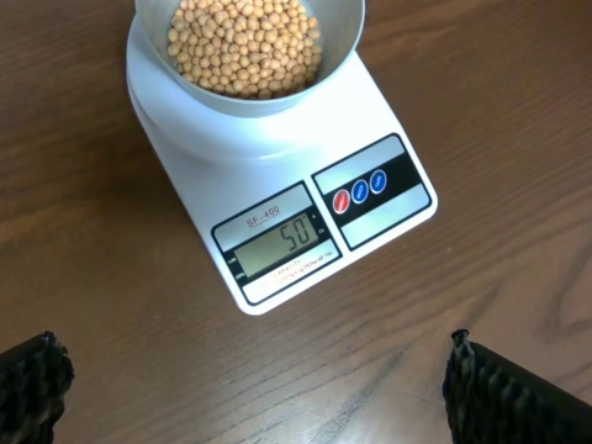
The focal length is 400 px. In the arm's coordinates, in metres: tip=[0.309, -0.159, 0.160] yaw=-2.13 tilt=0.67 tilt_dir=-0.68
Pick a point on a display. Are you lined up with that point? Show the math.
Display: pixel (289, 239)
Spot straight below the gripper: (235, 328)
Error right in the picture ≈ 0.032 m
Error up in the picture ≈ 0.054 m
Picture right, in the arm's axes = (cos(yaw), sin(yaw)) = (cos(-2.13), sin(-2.13)) = (-0.531, -0.848)
Picture up, in the arm's axes = (-sin(yaw), cos(yaw)) = (0.848, -0.531)
Move = error right × picture right + error up × picture up = 0.032 × (-0.531, -0.848) + 0.054 × (0.848, -0.531) = (0.029, -0.056) m
Target = tip + move = (0.309, -0.159) + (0.029, -0.056) = (0.338, -0.215) m
Distance to move = √(0.029² + (-0.056)²) = 0.063 m
Lined up (within 0.02 m)? 0.063 ≥ 0.02, so no
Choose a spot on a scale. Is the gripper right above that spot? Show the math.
Scale: pixel (302, 185)
Spot straight below the gripper: (235, 328)
Error right in the picture ≈ 0.040 m
Error up in the picture ≈ 0.089 m
Picture right, in the arm's axes = (cos(yaw), sin(yaw)) = (cos(-2.13), sin(-2.13)) = (-0.531, -0.848)
Picture up, in the arm's axes = (-sin(yaw), cos(yaw)) = (0.848, -0.531)
Move = error right × picture right + error up × picture up = 0.040 × (-0.531, -0.848) + 0.089 × (0.848, -0.531) = (0.054, -0.081) m
Target = tip + move = (0.309, -0.159) + (0.054, -0.081) = (0.363, -0.240) m
Distance to move = √(0.054² + (-0.081)²) = 0.097 m
Lined up (within 0.02 m)? 0.097 ≥ 0.02, so no
